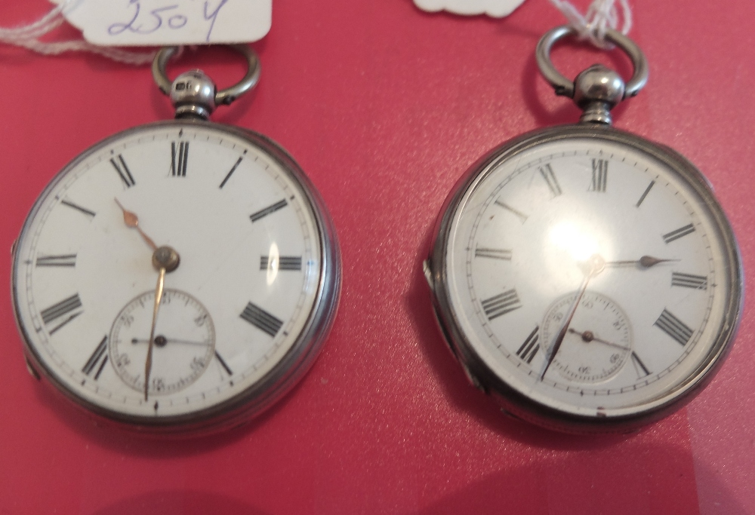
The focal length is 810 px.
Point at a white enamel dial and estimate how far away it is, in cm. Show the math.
Position in the image: (211, 291)
Endpoints: (18, 320), (331, 230)
Size in the image = √((331 - 18)² + (320 - 230)²) = 326 px
Actual size ≈ 5.1 cm
Depth = focal length × actual size / size in the image = 810 × 5.1 / 326 = 12.7 cm
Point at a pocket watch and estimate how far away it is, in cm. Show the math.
Position in the image: (585, 268)
Endpoints: (564, 26), (600, 430)
Size in the image = √((600 - 564)² + (430 - 26)²) = 406 px
Actual size ≈ 6.4 cm
Depth = focal length × actual size / size in the image = 810 × 6.4 / 406 = 12.8 cm
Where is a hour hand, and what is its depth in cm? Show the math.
Position in the image: (640, 262)
Endpoints: (605, 264), (680, 260)
Size in the image = √((680 - 605)² + (264 - 260)²) = 75 px
Actual size ≈ 1.2 cm
Depth = focal length × actual size / size in the image = 810 × 1.2 / 75 = 13.0 cm
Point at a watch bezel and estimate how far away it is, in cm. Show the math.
Position in the image: (267, 381)
Endpoints: (79, 406), (328, 216)
Size in the image = √((328 - 79)² + (406 - 216)²) = 313 px
Actual size ≈ 4.8 cm
Depth = focal length × actual size / size in the image = 810 × 4.8 / 313 = 12.4 cm
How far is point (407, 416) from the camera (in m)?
0.13
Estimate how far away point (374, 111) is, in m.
0.15
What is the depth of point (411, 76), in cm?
14.8
